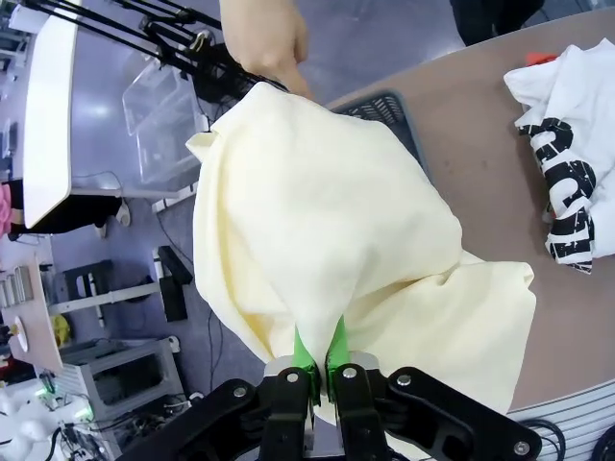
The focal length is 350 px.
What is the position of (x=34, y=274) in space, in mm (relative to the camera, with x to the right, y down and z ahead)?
(-1269, 201, 1262)

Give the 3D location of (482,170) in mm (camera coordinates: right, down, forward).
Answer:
(267, -92, 475)

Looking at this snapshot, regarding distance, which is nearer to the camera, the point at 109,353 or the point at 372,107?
the point at 372,107

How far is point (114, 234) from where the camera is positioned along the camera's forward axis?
91.25 inches

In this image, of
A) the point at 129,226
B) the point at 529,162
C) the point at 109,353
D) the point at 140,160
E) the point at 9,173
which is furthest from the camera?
the point at 9,173

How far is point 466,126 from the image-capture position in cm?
48.1

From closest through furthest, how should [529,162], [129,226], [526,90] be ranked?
[526,90], [529,162], [129,226]

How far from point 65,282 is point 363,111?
2473mm

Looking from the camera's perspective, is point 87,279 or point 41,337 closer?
point 41,337

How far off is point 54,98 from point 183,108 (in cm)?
77.8

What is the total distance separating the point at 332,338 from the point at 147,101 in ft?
7.760

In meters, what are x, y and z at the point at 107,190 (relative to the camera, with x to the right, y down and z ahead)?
(-0.993, -0.202, 1.536)

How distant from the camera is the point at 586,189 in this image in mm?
327

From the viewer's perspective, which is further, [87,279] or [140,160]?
[87,279]

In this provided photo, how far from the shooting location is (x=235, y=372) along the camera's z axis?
6.040 ft

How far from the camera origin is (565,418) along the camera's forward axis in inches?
20.23

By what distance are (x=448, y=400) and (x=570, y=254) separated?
38.9cm

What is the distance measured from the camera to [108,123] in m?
2.303

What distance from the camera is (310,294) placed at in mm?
125

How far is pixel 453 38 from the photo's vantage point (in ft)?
4.024

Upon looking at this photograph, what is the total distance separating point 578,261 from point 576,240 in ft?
0.115

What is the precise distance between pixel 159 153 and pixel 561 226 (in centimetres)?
210.8

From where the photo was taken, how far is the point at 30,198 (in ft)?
4.099
